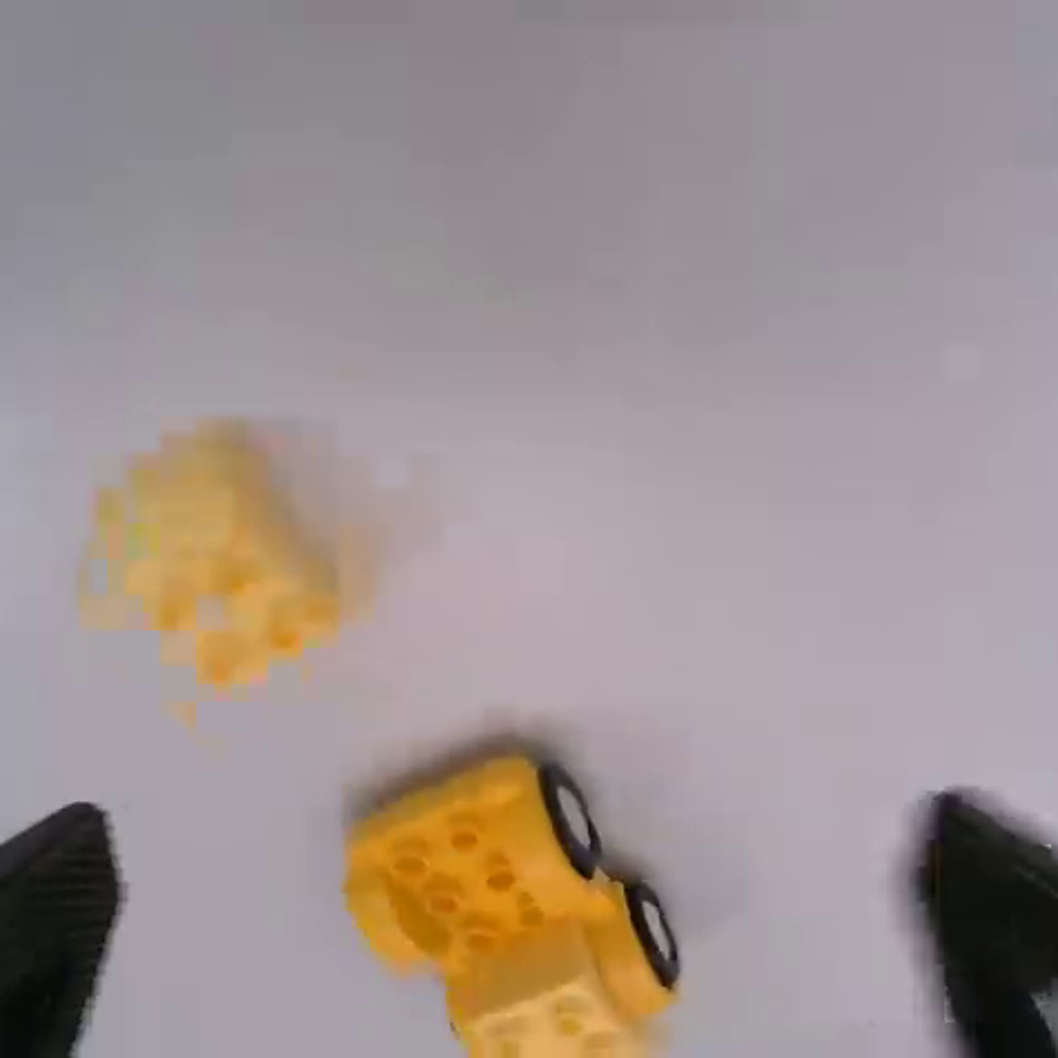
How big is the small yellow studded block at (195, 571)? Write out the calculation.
Real size ≈ 5.3 cm
Edges: (132, 466), (259, 676)
Apparent size = √((259 - 132)² + (676 - 466)²) = 245 px
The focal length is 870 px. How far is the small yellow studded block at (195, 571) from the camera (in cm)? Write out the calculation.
Depth = focal length × real size / apparent size = 870 × 5.3 / 245 = 18.8 cm
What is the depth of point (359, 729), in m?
0.219
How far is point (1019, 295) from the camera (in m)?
0.177
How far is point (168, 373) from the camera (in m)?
0.178
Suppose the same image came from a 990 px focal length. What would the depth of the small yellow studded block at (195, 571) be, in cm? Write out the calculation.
Depth = focal length × real size / apparent size = 990 × 5.3 / 245 = 21.4 cm
